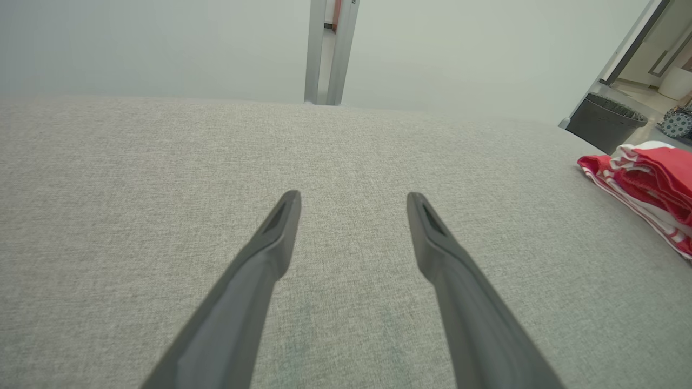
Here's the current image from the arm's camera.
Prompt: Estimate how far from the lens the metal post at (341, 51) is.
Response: about 607mm

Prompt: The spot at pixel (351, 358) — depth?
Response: about 135mm

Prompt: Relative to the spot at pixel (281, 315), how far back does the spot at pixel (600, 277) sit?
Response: about 68mm

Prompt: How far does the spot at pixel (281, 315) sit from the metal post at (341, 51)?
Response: about 604mm

